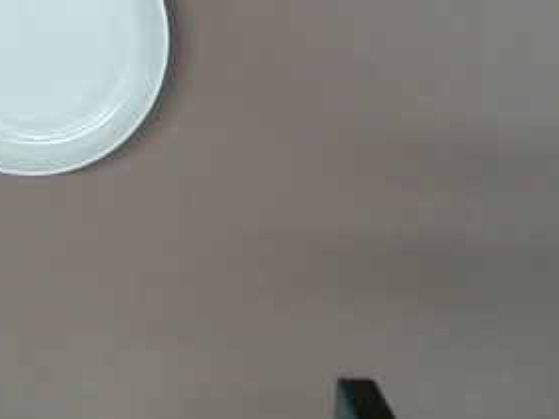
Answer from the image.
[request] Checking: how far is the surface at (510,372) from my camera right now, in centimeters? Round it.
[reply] Looks like 66 centimeters.
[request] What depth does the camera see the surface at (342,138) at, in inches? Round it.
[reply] Close to 23 inches.
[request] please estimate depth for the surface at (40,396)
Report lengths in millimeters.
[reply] Depth: 633 millimeters.
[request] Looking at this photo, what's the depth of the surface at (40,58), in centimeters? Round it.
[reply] Its depth is about 53 centimeters.
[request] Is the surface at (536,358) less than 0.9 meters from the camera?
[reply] Yes
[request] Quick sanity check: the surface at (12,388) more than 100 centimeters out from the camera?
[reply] No
